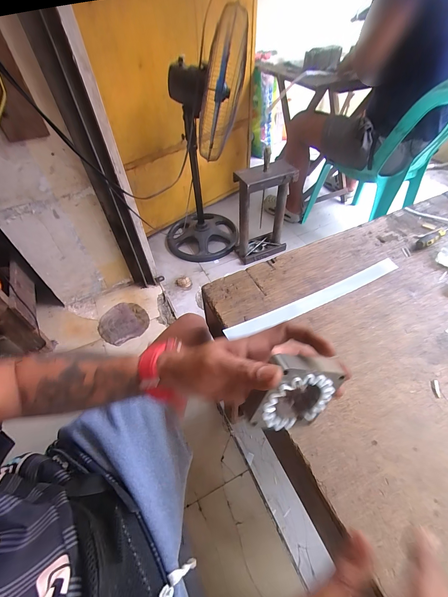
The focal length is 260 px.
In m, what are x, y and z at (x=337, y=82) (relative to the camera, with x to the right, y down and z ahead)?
(0.478, -0.910, 1.124)

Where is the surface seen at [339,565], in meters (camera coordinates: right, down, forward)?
(0.079, 0.183, 0.178)

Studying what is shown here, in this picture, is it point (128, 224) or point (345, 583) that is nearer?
point (345, 583)

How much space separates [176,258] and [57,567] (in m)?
1.354

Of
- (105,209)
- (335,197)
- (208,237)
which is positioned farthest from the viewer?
(335,197)

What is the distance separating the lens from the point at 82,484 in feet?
1.142

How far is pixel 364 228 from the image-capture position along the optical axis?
1.787 feet

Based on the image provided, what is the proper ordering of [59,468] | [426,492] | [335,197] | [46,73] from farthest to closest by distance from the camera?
[335,197] > [46,73] > [59,468] > [426,492]

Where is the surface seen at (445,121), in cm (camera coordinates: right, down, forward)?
(78.8, -62.8, 94.9)

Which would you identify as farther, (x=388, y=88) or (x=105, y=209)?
(x=388, y=88)

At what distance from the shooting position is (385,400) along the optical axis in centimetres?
33.1

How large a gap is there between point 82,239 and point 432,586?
107.1 cm

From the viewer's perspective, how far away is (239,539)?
0.612 meters

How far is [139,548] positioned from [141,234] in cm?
92.4

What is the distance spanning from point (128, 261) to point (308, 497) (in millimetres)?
983

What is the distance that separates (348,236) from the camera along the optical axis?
1.733ft

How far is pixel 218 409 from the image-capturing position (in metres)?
0.797

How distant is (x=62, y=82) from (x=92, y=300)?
0.735m

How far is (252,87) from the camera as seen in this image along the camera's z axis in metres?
1.612

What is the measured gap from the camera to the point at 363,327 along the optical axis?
15.75 inches

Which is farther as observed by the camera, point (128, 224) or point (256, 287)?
point (128, 224)

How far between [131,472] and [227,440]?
431 millimetres

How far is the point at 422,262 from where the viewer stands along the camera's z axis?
478 mm
